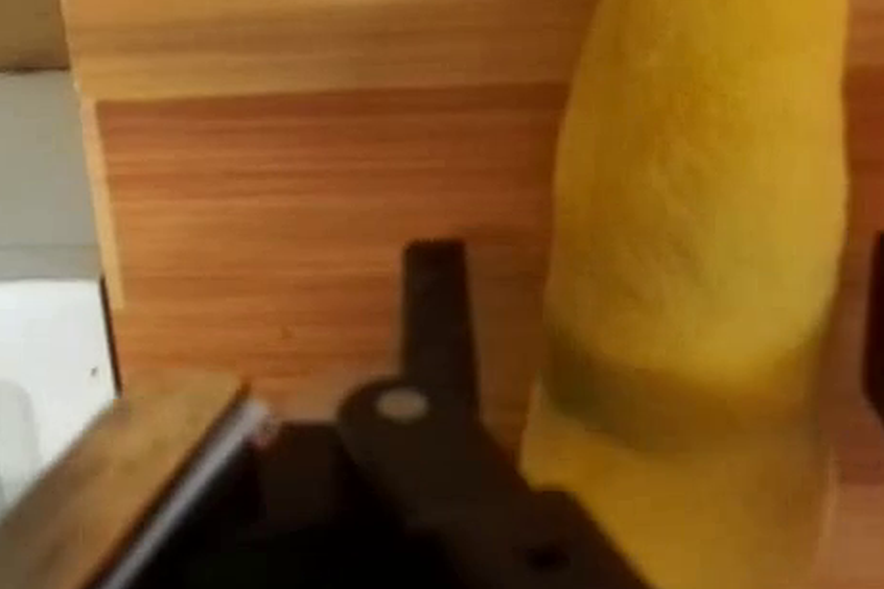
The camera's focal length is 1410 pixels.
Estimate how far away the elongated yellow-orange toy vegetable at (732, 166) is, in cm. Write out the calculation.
Actual size ≈ 3.3 cm
Endpoints: (557, 158), (844, 172)
Size in pixels = √((844 - 557)² + (172 - 158)²) = 287 px
Distance = focal length × actual size / size in pixels = 1410 × 3.3 / 287 = 16.2 cm
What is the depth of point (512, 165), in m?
0.191
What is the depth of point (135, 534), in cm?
10.8
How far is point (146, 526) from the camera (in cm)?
10.9
